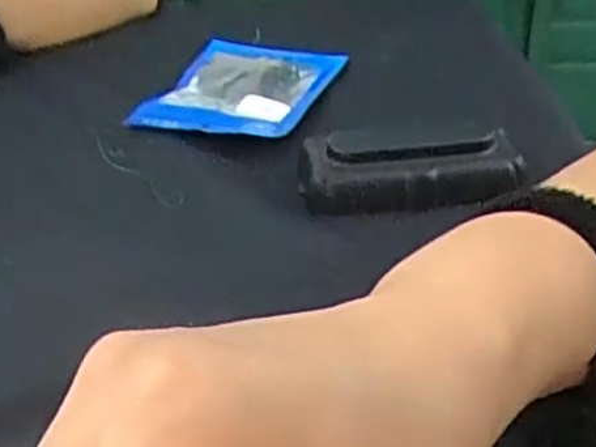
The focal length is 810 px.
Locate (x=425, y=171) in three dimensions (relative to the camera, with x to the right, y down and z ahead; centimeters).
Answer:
(6.3, -2.6, 40.9)

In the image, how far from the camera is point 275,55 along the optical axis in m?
0.571

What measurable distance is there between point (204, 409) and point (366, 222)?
0.920 feet

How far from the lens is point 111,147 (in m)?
0.459

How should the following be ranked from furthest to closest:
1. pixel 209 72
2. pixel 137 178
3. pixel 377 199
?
1. pixel 209 72
2. pixel 137 178
3. pixel 377 199

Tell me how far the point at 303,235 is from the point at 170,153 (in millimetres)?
90

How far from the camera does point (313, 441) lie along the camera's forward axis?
14.7cm

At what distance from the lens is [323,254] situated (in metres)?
0.437

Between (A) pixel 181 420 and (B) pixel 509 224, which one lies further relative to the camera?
(B) pixel 509 224

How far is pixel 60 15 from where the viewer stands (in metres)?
0.793

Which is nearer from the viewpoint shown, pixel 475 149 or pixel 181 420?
pixel 181 420

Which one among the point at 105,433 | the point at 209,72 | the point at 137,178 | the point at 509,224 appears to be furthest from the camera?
the point at 209,72

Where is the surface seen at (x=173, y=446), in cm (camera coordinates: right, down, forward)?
(-2.0, 3.7, 13.3)

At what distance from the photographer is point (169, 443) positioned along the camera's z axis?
133 mm

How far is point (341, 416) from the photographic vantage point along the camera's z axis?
6.04 inches

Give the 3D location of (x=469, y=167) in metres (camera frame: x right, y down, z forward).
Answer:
(0.086, -0.028, 0.410)

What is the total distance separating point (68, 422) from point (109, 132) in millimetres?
351

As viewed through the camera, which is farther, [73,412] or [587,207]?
[587,207]

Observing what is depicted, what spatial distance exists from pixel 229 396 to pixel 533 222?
0.409ft

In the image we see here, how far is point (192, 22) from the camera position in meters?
0.654

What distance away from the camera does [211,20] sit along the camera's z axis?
2.152ft

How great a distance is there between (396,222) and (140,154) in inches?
5.88
